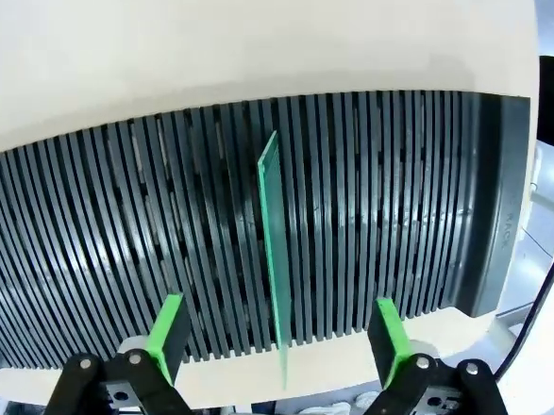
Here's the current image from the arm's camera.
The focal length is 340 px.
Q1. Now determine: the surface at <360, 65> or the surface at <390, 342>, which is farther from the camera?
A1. the surface at <360, 65>

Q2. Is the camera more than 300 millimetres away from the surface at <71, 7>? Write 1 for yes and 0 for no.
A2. 0

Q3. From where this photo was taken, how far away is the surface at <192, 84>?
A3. roughly 187 millimetres

